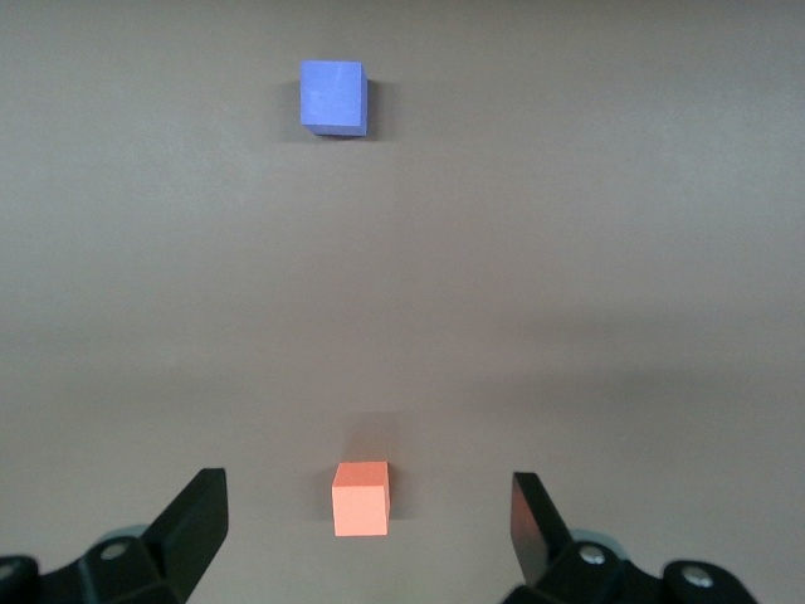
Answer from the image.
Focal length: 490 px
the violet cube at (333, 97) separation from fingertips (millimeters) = 414
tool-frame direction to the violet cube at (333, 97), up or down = up
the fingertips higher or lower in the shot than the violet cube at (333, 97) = lower
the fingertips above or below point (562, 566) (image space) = above
